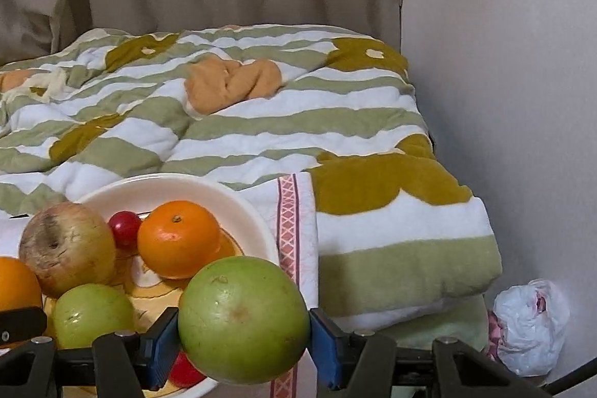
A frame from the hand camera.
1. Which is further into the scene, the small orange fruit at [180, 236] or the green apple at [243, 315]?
small orange fruit
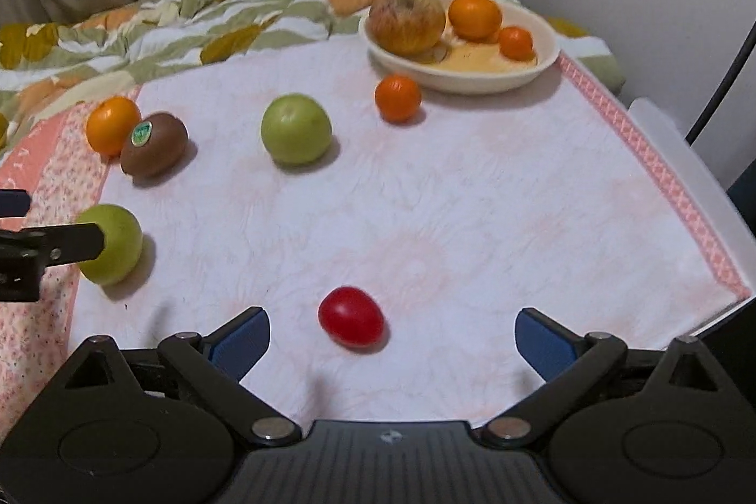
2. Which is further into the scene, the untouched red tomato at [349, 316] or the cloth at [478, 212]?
cloth
